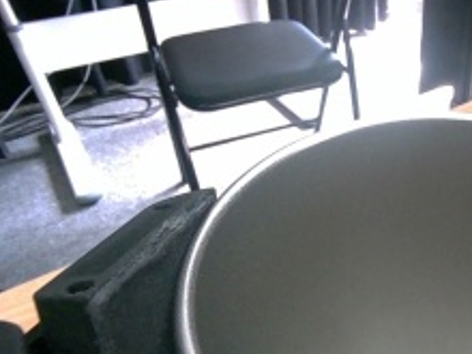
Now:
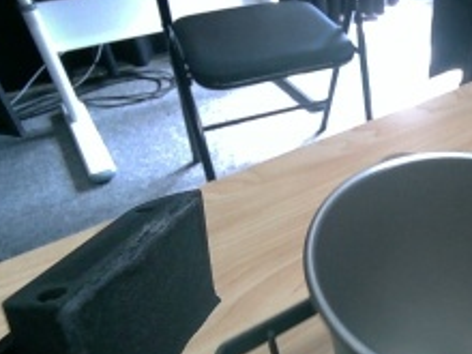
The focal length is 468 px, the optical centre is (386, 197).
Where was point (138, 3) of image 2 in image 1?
[126, 22]
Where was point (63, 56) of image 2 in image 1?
[50, 76]
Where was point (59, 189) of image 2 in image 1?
[44, 212]
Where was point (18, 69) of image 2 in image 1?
[3, 90]
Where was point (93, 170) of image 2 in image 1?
[79, 192]
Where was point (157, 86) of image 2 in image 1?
[147, 105]
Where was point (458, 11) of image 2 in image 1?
[447, 29]
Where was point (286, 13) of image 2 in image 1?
[274, 33]
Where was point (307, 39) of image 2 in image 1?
[296, 59]
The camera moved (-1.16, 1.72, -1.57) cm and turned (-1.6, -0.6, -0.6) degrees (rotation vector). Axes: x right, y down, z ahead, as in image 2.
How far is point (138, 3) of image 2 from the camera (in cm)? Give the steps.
In image 1: (126, 22)
Lens distortion: small
With the camera's turn undone = (126, 22) rotated by (1.6, 0.6, 0.6) degrees = (131, 5)
Shift in x = 131 - 138 = -7 px, too small to triangulate
Depth ≈ 150.2 cm
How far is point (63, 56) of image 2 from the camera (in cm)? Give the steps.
In image 1: (50, 76)
Lens distortion: small
With the camera's turn undone = (50, 76) rotated by (1.6, 0.6, 0.6) degrees = (56, 59)
Shift in x = 56 - 63 = -7 px, too small to triangulate
Depth ≈ 170.3 cm
